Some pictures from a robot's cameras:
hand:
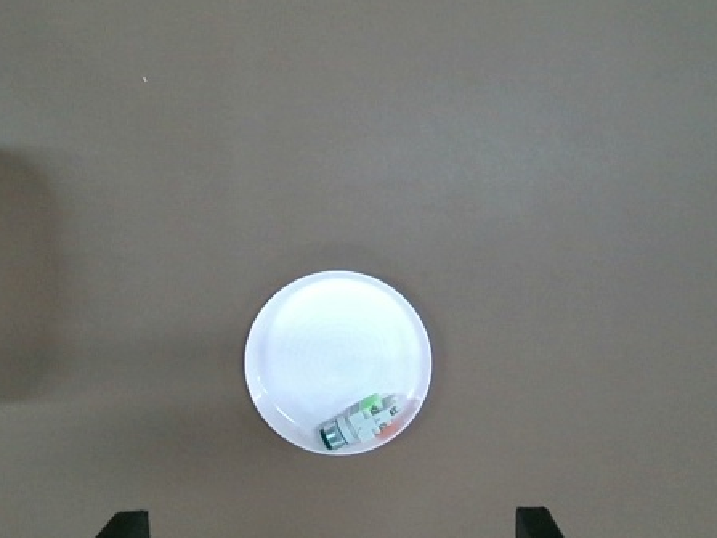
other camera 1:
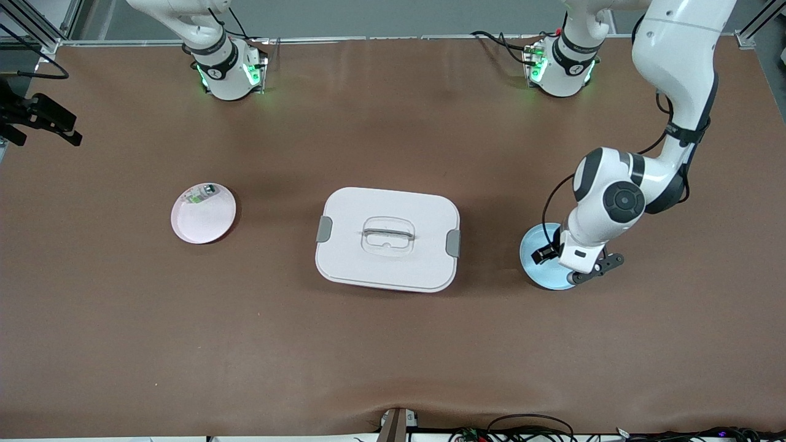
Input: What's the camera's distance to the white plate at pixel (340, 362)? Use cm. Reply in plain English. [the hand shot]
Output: The depth is 62.1 cm.
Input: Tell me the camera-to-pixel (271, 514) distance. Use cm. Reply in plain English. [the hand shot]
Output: Estimated at 63.4 cm.
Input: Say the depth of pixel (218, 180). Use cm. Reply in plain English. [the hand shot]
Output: Close to 61.8 cm.
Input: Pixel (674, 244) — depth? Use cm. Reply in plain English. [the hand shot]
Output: I'd estimate 61.1 cm.
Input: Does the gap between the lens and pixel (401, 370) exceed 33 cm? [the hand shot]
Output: Yep.
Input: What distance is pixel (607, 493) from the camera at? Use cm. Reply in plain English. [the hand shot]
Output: Around 62.6 cm.
